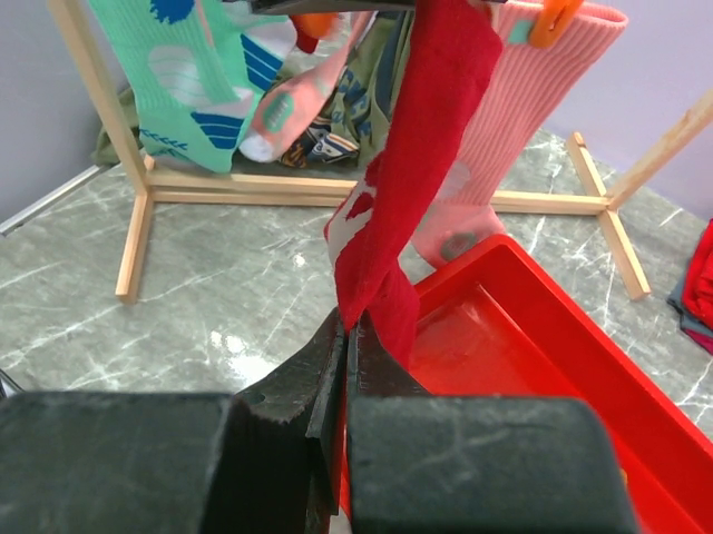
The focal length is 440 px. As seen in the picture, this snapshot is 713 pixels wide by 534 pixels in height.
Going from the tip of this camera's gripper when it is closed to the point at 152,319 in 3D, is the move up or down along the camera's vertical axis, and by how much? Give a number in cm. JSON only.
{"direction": "down", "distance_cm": 3.8}

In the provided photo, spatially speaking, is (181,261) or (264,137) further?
(264,137)

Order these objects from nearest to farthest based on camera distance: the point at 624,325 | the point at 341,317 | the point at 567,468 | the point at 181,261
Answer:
the point at 567,468 < the point at 341,317 < the point at 181,261 < the point at 624,325

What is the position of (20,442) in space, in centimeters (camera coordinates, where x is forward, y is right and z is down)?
(3.2, -2.5, 1.3)

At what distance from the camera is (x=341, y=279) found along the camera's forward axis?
0.427 ft

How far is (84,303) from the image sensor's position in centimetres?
44.1

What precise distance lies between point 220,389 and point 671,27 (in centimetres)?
65.8

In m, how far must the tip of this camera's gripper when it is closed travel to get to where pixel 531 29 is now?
0.191

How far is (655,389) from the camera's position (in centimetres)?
40.1

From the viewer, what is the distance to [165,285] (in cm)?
46.4

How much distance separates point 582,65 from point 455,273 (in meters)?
0.226

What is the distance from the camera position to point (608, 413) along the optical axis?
0.447 meters

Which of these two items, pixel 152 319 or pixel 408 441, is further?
pixel 152 319

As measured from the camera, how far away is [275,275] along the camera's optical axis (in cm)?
48.9

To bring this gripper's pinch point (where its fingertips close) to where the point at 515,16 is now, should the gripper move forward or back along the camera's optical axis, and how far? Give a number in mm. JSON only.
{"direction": "forward", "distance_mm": 75}

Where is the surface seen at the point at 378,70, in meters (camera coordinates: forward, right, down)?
(0.476, 0.014, -0.212)

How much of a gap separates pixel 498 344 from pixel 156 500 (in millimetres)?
490

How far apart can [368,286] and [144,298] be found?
1.328 ft

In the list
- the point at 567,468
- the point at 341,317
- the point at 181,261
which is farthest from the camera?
the point at 181,261

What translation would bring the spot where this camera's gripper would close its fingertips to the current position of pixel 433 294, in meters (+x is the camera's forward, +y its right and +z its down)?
(0.290, 0.074, 0.011)

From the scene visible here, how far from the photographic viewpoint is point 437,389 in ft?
1.474

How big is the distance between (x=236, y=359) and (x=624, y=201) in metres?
0.522

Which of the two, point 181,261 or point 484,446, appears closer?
point 484,446

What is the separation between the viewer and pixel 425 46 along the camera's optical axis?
0.111 meters

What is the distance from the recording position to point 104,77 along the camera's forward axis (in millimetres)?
370

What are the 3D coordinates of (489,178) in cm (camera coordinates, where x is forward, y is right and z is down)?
(35.6, 10.1, -7.0)

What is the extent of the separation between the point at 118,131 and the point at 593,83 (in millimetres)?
607
